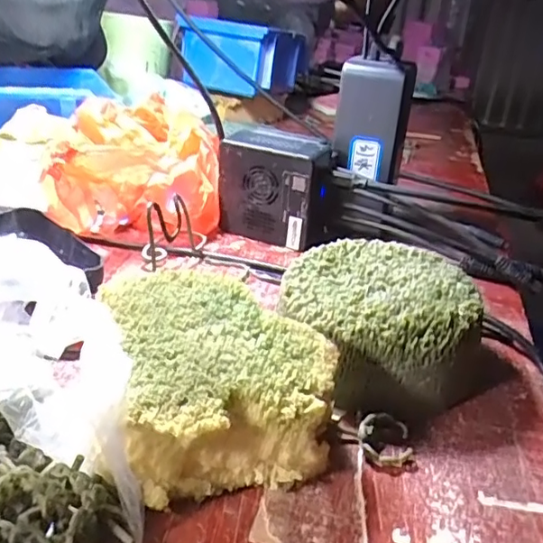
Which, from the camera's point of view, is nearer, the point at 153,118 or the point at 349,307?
the point at 349,307

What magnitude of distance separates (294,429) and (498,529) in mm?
88

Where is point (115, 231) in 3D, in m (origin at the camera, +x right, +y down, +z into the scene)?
(-0.119, -0.031, 0.436)

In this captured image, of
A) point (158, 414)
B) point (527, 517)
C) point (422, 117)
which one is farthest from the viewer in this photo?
point (422, 117)

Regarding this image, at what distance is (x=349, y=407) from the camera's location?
10.61 inches

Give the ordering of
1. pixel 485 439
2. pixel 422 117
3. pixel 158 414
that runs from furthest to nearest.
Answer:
pixel 422 117
pixel 485 439
pixel 158 414

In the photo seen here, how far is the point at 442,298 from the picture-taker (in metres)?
0.29

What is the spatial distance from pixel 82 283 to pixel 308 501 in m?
0.12

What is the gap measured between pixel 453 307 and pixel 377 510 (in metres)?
0.11

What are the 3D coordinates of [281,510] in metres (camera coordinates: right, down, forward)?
(0.004, 0.092, 0.220)

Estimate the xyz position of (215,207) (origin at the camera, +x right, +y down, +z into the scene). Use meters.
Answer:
(-0.043, -0.049, 0.438)

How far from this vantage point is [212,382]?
8.60 inches

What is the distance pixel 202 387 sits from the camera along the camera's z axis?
0.21 m

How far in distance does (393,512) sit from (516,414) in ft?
0.32

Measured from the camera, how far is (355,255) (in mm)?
321

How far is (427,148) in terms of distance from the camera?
0.72 m

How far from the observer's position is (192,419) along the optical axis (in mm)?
202

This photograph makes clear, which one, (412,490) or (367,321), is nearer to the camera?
(412,490)

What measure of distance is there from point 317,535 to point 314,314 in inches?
3.95

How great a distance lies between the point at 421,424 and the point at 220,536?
0.11 metres

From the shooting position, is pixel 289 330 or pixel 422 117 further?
pixel 422 117

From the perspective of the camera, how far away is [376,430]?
0.843ft

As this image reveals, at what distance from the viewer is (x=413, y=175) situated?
0.61 meters
